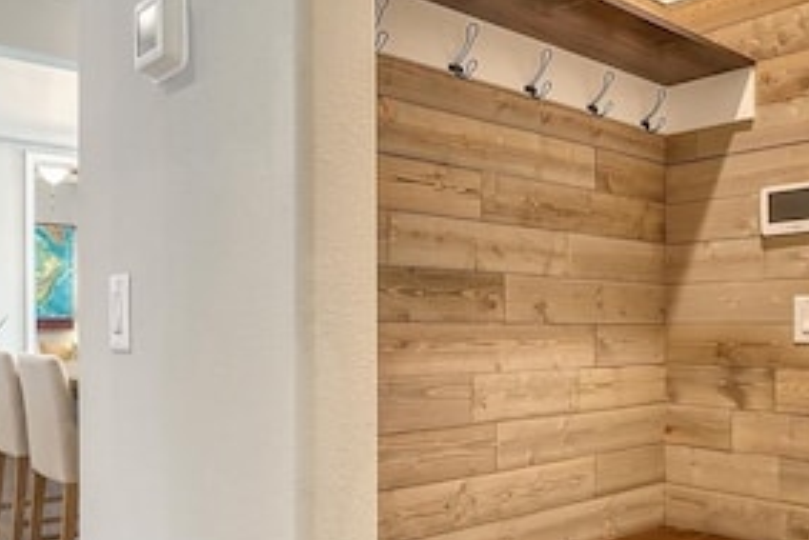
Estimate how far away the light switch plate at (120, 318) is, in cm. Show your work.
Edges: (119, 273), (119, 353)
Physical span ≈ 13.1 cm
Apparent span = 353 − 273 = 80 px
Focal length ≈ 840 px
Depth = focal length × physical span ÷ apparent span = 840 × 13.1 ÷ 80 = 137.6 cm
